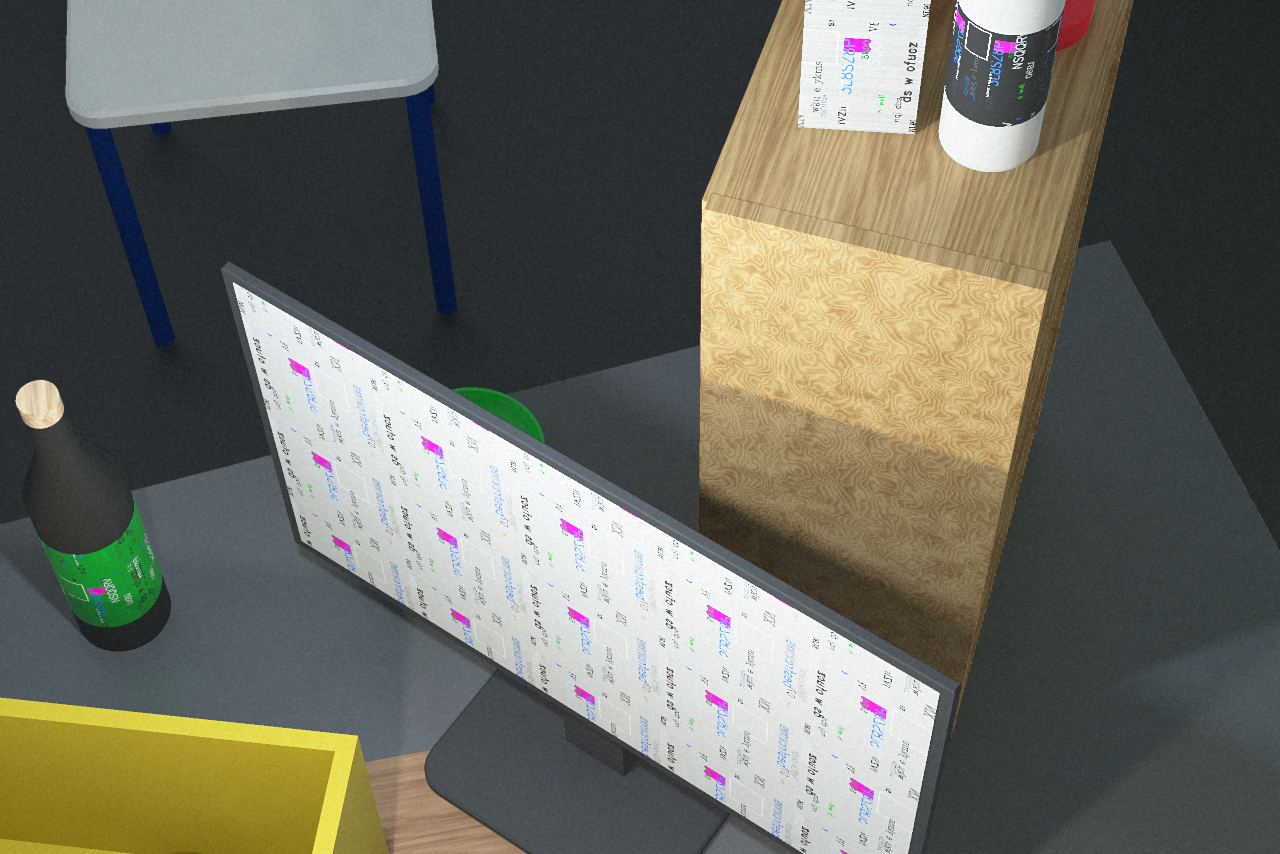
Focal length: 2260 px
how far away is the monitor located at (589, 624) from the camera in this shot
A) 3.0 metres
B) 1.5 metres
B
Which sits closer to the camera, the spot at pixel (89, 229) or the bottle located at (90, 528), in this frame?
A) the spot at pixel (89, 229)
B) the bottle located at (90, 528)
B
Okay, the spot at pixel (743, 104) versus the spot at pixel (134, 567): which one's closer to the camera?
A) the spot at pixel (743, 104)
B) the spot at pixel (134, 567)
A
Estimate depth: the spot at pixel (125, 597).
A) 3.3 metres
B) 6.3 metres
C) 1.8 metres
C
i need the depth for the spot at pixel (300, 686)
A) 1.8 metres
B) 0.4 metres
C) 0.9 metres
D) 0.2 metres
A
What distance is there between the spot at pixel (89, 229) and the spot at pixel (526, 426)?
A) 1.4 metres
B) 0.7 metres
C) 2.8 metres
A
